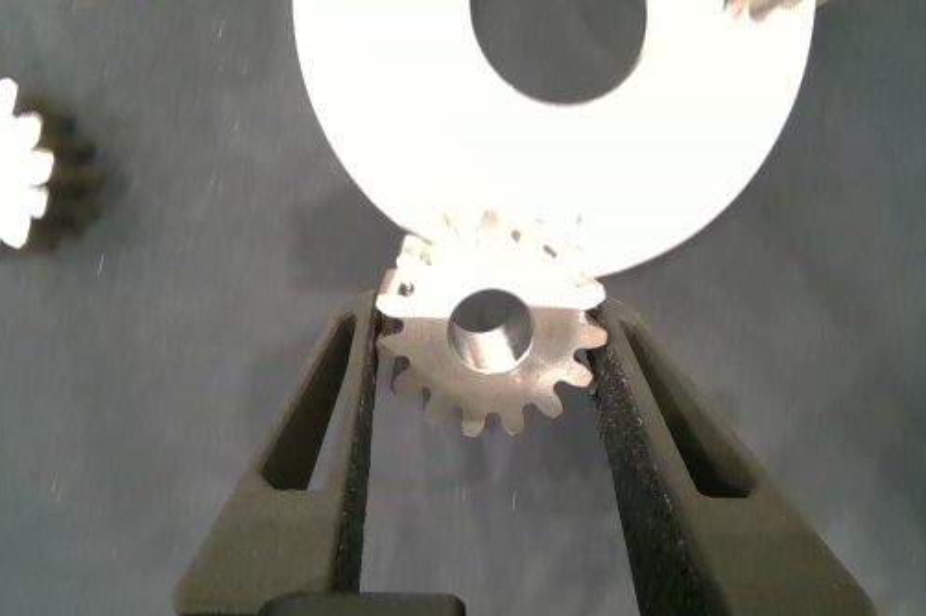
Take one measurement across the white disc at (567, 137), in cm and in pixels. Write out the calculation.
Actual size ≈ 12.5 cm
Edges: (327, 137), (775, 137)
Size in pixels = 775 - 327 = 448 px
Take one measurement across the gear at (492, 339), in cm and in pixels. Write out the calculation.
Actual size ≈ 3.6 cm
Edges: (486, 214), (496, 412)
Size in pixels = sqrt((496 - 486)^2 + (412 - 214)^2) = 198 px
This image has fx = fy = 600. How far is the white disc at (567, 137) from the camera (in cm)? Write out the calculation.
Distance from the camera = focal length * actual size / size in pixels = 600 * 12.5 / 448 = 16.7 cm
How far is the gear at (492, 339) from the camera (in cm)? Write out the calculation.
Distance from the camera = focal length * actual size / size in pixels = 600 * 3.6 / 198 = 10.9 cm
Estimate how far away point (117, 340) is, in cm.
16.5
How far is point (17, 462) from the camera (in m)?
0.169
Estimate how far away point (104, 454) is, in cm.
17.1
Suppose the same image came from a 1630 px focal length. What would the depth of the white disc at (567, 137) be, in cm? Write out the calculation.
Distance from the camera = focal length * actual size / size in pixels = 1630 * 12.5 / 448 = 45.5 cm
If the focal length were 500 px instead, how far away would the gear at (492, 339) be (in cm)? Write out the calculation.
Distance from the camera = focal length * actual size / size in pixels = 500 * 3.6 / 198 = 9.1 cm
